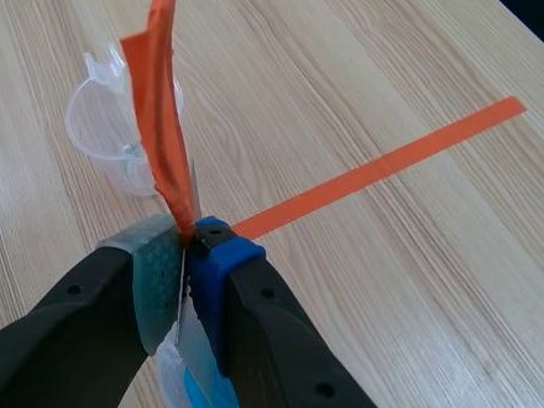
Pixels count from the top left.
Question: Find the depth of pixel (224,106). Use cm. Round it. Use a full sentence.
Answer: In this image, the depth of pixel (224,106) is roughly 48 cm.

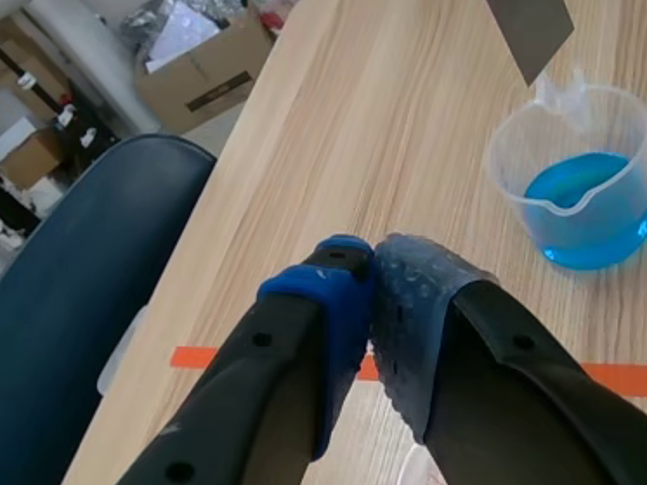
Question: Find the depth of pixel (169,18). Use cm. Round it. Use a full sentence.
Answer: In this image, the depth of pixel (169,18) is roughly 233 cm.

